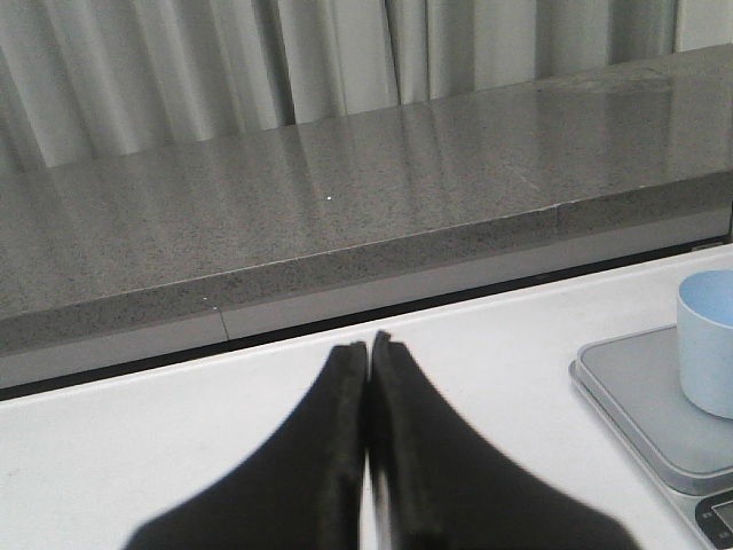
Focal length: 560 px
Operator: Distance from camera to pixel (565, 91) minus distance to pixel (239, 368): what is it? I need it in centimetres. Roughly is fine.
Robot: approximately 46 cm
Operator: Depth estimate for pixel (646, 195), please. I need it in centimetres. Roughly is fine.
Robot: approximately 61 cm
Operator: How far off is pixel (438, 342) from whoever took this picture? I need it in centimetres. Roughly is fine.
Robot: approximately 57 cm
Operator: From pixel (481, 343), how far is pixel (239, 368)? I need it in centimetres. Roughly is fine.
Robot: approximately 25 cm
